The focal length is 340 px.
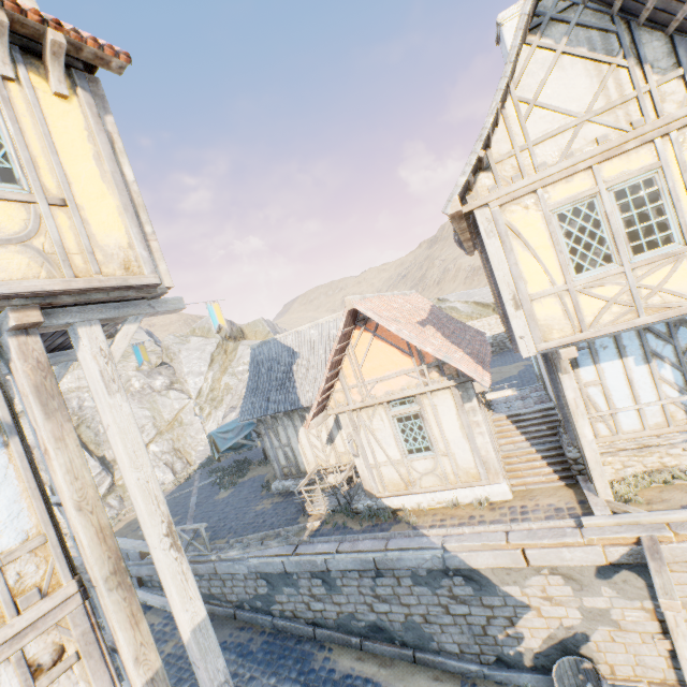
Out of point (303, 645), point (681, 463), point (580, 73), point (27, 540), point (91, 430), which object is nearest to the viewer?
point (27, 540)

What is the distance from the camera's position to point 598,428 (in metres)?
8.33

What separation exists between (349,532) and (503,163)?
9.99m

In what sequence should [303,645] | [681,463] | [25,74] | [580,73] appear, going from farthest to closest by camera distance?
[303,645]
[681,463]
[580,73]
[25,74]

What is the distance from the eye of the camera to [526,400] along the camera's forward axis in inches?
454

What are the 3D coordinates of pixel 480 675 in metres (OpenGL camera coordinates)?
(3.21, -7.80, -8.06)

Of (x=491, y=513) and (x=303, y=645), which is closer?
(x=491, y=513)

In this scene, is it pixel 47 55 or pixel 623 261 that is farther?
pixel 623 261

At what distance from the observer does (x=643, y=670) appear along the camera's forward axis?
22.4 ft

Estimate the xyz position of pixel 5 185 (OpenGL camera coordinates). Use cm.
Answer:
(-342, 161, -348)

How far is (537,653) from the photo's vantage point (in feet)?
24.9

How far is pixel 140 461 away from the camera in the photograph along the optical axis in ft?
13.7

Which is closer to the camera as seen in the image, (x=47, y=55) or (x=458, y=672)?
(x=47, y=55)

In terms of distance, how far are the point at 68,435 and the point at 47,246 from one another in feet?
6.63

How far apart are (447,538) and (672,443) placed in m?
5.54

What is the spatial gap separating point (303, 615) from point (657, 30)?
1484cm

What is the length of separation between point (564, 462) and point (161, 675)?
9.64 metres

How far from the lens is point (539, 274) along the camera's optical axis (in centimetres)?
645

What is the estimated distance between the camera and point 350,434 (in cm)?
1019

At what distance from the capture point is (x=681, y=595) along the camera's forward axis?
21.0ft

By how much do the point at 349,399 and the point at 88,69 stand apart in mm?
8550

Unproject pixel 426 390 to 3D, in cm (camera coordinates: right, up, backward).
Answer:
(225, -126, -930)

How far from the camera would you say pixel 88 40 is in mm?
4137
